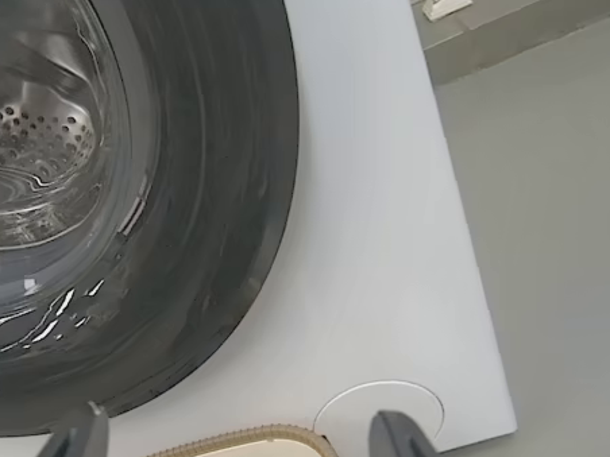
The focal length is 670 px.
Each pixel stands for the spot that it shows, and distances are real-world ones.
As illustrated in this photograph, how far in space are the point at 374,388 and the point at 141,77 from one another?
290 millimetres

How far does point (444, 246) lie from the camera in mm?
459

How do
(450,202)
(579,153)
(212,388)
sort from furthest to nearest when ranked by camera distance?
(579,153)
(212,388)
(450,202)

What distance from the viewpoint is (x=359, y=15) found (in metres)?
0.379

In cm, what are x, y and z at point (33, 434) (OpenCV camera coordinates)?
(-20.8, 15.8, 48.0)

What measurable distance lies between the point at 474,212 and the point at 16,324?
589 mm

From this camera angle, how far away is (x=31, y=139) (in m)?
0.452

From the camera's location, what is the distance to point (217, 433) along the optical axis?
0.535 meters

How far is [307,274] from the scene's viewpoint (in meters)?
0.461

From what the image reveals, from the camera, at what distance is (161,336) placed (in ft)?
1.410

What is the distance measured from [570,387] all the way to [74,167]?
1.499 feet

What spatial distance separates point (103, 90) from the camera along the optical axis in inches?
16.30

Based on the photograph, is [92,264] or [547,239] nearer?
[92,264]

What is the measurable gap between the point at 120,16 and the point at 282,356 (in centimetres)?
26.0

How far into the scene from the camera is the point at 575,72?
1.062 m

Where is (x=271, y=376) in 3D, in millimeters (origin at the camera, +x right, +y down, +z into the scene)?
(-25, 114, 507)

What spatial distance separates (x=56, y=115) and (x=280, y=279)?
0.186 metres

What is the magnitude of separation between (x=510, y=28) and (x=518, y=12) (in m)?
0.025

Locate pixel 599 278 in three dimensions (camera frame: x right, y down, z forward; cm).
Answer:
(29.0, 5.2, 70.4)

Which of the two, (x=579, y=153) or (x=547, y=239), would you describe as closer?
(x=547, y=239)

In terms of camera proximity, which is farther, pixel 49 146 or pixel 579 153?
pixel 579 153

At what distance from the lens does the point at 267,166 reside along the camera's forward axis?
14.60 inches

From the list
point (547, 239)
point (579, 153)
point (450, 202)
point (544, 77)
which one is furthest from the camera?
point (544, 77)
